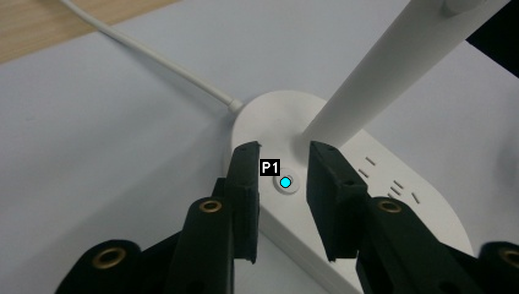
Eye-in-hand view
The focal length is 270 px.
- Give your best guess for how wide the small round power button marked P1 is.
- 0.6 inches
